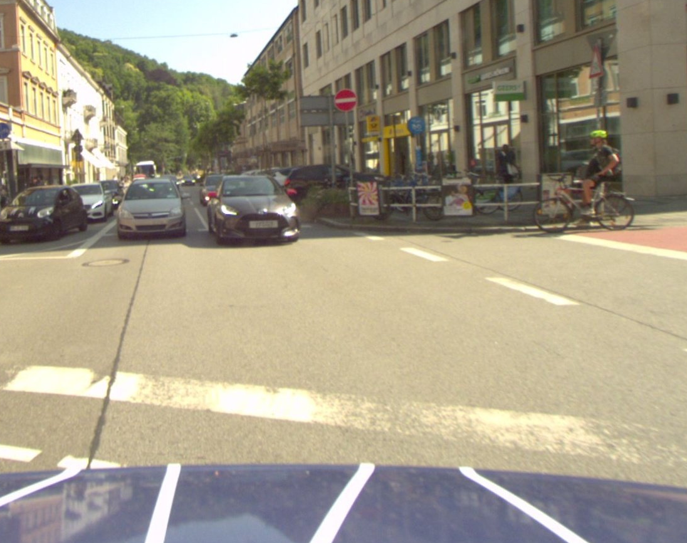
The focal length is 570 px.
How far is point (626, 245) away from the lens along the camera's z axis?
11.9 meters

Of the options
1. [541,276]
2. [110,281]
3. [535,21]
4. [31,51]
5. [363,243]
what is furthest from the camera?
[31,51]

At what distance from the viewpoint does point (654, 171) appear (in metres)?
18.4

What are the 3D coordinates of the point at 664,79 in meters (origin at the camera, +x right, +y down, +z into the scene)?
(8.18, -5.31, 17.92)

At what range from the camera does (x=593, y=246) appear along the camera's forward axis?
11934mm

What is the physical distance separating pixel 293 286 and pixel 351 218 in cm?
822

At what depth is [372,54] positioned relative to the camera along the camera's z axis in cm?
3688

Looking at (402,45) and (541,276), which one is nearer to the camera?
(541,276)

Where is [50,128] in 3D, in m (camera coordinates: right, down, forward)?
(-24.19, -11.52, 42.06)

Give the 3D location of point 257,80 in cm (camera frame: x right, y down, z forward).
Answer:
(-466, -1026, 3004)

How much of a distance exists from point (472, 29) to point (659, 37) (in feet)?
32.2

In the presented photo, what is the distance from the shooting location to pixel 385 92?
1425 inches

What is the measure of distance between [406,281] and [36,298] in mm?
5177

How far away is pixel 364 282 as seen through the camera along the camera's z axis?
335 inches

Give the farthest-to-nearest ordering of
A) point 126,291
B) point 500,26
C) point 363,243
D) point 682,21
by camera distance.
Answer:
point 500,26 → point 682,21 → point 363,243 → point 126,291

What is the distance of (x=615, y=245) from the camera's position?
11814 mm

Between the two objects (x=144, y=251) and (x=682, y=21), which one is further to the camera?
(x=682, y=21)

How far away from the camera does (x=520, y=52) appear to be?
2292 centimetres

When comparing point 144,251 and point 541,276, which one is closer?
point 541,276

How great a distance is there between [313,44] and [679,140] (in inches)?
1489

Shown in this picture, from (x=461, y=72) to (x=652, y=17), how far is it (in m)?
10.2

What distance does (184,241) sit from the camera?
13.1m

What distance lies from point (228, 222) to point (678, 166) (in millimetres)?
12920
